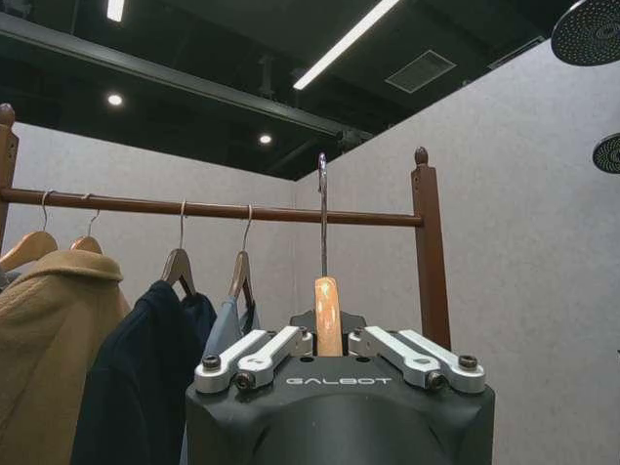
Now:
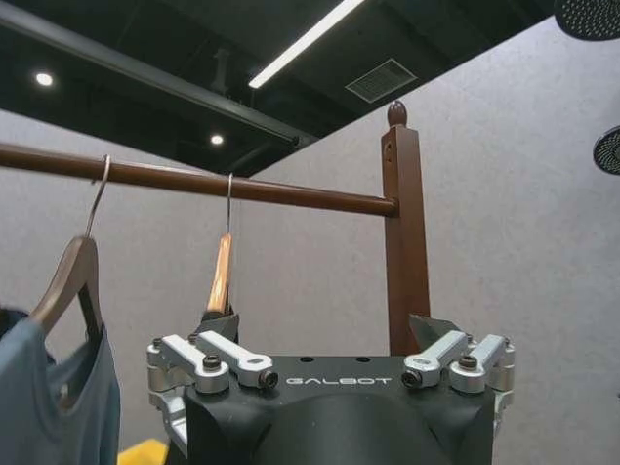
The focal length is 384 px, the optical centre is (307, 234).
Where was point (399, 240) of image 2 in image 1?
[425, 242]
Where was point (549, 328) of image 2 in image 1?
[568, 301]
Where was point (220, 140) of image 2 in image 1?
[268, 139]
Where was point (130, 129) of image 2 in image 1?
[186, 136]
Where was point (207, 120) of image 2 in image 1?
[256, 122]
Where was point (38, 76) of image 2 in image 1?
[110, 98]
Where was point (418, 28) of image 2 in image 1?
[454, 19]
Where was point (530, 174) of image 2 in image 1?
[550, 170]
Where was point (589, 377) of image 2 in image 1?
[601, 340]
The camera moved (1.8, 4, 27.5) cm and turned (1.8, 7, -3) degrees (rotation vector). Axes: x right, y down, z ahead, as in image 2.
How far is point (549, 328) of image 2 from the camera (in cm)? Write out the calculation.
Same point in image 1: (568, 301)
Lens distortion: small
With the camera's turn undone = (568, 301) rotated by (-1.8, -7, 3) degrees = (502, 320)
Shift in x = 502 - 549 = -47 px
Pixels from centre = 502 - 307 = 195 px
Depth = (focal length * move right - pixels from centre * move ahead) / shift = (384 * 1.8 - 195 * 27.5) / (-47) = (691.2 - 5362.5) / (-47) = -4671.3 / (-47) = 99.4 cm
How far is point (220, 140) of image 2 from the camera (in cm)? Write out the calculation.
Same point in image 1: (268, 139)
Lens distortion: small
With the camera's turn undone = (268, 139) rotated by (-1.8, -7, 3) degrees = (225, 147)
Shift in y = 147 - 140 = 7 px, too small to triangulate
Depth ~ 526.1 cm
